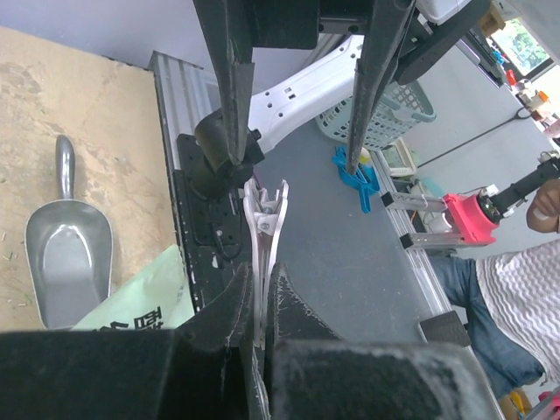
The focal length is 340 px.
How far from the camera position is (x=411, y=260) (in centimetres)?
76.8

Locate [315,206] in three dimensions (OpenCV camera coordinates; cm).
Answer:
(6.0, -1.2, 66.6)

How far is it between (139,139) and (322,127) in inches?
17.18

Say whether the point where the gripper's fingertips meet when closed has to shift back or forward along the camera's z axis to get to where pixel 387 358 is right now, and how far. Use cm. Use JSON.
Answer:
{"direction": "back", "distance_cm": 11.6}

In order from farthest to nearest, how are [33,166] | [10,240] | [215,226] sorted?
1. [215,226]
2. [33,166]
3. [10,240]

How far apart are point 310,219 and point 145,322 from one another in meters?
0.421

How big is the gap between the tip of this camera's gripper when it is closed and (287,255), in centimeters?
41.3

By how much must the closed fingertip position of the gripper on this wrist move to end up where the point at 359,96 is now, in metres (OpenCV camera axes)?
(0.043, -0.078, 0.008)

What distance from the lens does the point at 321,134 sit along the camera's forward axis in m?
0.824

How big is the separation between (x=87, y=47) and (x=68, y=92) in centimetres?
14.1

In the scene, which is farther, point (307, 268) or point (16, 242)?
point (307, 268)

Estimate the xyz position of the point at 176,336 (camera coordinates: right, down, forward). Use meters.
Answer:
(-0.011, 0.012, 0.034)

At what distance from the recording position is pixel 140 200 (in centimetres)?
46.6

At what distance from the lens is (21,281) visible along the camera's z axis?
342 mm

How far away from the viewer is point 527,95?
2279mm

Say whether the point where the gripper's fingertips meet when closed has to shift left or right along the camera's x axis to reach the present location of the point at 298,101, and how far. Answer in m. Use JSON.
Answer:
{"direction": "right", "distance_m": 0.026}

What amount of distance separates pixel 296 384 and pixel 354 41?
0.466m

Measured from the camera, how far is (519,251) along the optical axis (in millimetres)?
1063

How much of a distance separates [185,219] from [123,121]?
0.609 ft

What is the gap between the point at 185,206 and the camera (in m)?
0.495

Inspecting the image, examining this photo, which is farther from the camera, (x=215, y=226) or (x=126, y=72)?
(x=126, y=72)

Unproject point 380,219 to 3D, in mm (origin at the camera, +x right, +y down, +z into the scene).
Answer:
(219, 14, 780)

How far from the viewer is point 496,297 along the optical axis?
1.012m

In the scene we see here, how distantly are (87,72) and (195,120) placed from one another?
17.8cm

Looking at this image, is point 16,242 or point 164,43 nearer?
point 16,242

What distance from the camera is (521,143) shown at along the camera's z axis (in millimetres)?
2123

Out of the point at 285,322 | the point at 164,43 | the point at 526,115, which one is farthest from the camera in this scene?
the point at 526,115
